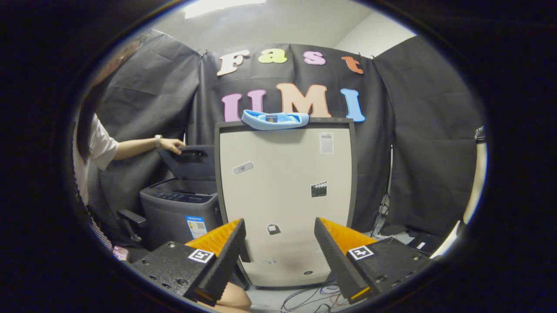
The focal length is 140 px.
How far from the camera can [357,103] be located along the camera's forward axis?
81.0 centimetres

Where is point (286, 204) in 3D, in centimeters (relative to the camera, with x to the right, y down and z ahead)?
(1.2, 10.5, 29.7)

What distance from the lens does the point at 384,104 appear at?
829 millimetres

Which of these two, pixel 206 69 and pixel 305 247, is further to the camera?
pixel 206 69

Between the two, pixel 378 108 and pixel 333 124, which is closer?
pixel 333 124

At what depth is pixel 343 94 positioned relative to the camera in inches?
31.50

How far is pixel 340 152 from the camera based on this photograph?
0.975 ft

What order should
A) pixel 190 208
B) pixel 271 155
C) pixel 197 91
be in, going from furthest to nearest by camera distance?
pixel 197 91, pixel 190 208, pixel 271 155

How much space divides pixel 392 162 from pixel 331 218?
1034 millimetres

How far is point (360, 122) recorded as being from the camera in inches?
32.37

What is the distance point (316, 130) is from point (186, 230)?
1.697 ft

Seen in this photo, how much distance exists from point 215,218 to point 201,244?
357 millimetres

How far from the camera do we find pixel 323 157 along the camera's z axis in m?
0.295

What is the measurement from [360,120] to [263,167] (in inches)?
33.09

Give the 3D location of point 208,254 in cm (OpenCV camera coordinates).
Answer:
(-4.7, 6.7, 6.3)

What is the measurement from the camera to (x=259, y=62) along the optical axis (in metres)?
0.789

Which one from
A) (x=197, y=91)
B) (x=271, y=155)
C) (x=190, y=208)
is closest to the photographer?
(x=271, y=155)

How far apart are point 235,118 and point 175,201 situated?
666mm

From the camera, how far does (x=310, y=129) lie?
29.0cm

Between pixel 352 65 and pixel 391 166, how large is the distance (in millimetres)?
1027

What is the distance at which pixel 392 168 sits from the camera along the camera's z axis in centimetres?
93.3

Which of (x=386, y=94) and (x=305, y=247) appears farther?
(x=386, y=94)

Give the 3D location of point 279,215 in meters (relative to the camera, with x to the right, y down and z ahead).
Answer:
(-0.004, 0.136, 0.297)
